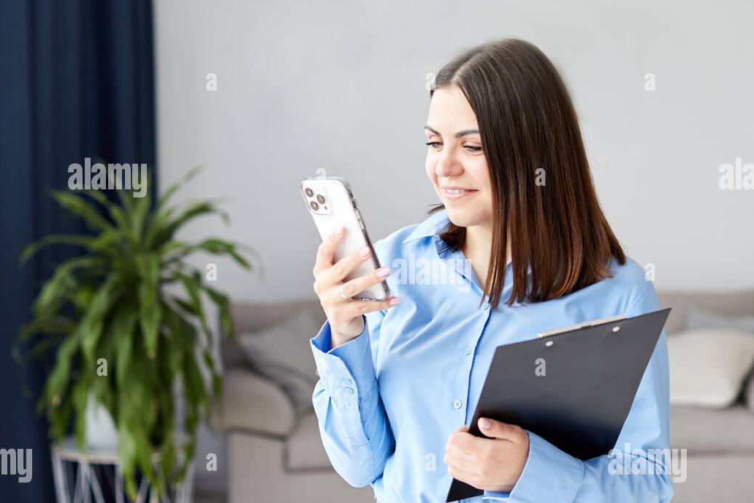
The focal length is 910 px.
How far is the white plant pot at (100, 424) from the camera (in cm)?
257.4
